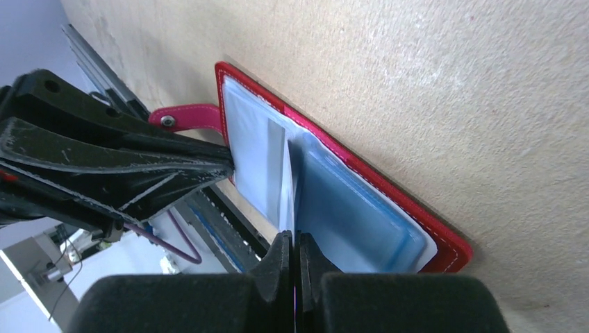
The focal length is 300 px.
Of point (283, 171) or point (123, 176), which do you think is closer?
point (283, 171)

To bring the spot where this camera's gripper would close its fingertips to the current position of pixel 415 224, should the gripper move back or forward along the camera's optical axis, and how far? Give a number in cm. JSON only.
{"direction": "back", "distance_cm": 3.6}

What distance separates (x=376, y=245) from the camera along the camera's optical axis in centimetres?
13.0

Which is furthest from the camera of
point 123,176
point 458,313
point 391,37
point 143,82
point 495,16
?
point 143,82

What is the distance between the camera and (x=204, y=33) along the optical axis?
0.592 ft

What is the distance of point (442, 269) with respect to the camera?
112 mm

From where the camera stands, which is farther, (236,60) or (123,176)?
(123,176)

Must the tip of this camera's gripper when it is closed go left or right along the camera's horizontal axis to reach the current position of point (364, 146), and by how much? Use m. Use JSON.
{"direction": "right", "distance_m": 0.028}

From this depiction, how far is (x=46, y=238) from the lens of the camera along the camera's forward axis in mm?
1012

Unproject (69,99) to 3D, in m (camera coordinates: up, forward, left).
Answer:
(0.042, 0.175, 0.136)

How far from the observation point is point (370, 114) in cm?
11.4

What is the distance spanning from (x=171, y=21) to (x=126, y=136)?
0.086 m

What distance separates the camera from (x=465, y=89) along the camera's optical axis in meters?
0.085

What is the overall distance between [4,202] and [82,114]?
73 millimetres

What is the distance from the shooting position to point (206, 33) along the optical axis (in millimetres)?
179

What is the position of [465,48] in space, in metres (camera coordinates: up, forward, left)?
(0.033, 0.081, -0.045)

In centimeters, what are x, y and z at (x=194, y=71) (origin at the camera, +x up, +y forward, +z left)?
(7.2, 21.5, 7.6)

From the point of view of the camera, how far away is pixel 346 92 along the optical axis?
0.118 metres

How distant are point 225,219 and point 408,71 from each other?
9.98 inches

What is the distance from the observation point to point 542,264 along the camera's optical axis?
0.297 ft

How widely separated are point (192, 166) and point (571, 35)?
18.9 centimetres

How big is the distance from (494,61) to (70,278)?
1.437 metres

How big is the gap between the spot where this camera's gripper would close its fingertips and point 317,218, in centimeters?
1.5

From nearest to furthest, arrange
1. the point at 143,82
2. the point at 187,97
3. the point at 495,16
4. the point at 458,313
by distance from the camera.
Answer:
the point at 458,313
the point at 495,16
the point at 187,97
the point at 143,82

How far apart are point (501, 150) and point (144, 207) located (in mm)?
218

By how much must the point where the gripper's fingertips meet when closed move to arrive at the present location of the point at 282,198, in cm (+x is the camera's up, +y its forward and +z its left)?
(0.9, 3.7, 0.9)

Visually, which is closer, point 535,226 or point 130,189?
point 535,226
